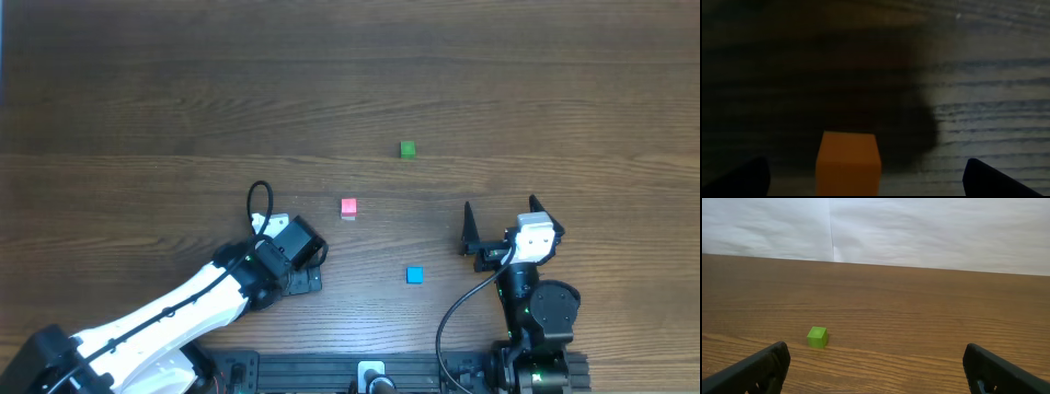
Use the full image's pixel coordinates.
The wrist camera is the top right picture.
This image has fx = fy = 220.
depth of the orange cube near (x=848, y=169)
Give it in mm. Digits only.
85
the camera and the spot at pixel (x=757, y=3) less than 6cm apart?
Nope.
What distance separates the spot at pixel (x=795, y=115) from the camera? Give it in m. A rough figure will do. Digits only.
0.10
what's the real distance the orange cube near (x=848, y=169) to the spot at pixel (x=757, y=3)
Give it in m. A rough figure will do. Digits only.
0.08
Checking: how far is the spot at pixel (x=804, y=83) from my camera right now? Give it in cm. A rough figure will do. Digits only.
10
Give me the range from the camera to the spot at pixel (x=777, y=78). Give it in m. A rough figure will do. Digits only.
0.10
